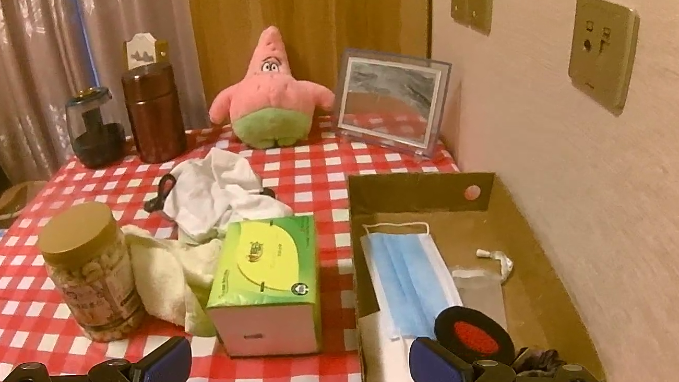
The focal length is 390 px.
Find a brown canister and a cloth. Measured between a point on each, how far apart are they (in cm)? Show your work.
Brown canister: at (152, 103), depth ≈ 68.7 cm
Cloth: at (216, 190), depth ≈ 54.2 cm
Difference across the image ≈ 26.3 cm
Depth difference = 68.7 - 54.2 = 14.5 cm
Total distance = √(difference across the image² + depth difference²) = √(26.3² + 14.5²) = 30.0 cm
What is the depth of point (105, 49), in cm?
148.0
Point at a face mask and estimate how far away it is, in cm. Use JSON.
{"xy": [413, 284], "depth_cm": 40.9}
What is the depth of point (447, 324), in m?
0.348
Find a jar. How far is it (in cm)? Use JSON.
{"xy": [82, 246], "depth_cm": 34.4}
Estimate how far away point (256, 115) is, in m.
0.689
